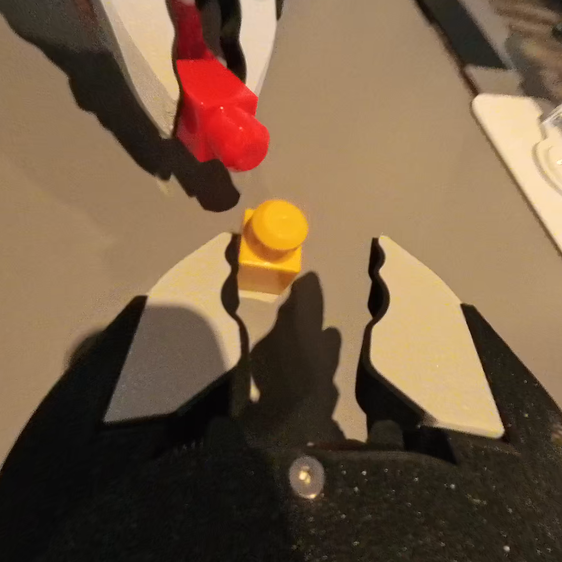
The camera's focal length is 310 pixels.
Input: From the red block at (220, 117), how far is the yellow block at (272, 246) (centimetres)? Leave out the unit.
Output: 6
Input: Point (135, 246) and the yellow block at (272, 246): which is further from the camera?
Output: point (135, 246)
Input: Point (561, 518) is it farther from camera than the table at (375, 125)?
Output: No.
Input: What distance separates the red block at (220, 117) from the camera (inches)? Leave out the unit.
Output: 5
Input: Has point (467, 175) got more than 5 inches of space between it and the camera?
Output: Yes.
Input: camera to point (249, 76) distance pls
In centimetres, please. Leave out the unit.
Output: 15
